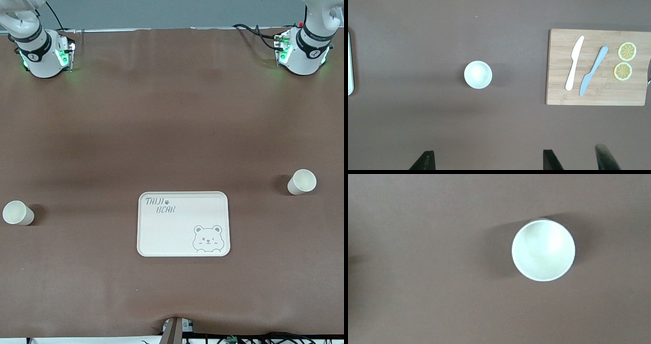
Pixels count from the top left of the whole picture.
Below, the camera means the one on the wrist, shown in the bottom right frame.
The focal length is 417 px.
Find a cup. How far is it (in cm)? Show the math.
Location: (544, 250)
Edges: (520, 227), (566, 273)
Size in the image = √((566 - 520)² + (273 - 227)²) = 65 px
Real size ≈ 7.8 cm
Distance from the camera = focal length · real size / size in the image = 417 · 7.8 / 65 = 50.0 cm
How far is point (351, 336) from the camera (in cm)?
61.8
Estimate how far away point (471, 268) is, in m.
0.60
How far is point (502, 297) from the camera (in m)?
0.61
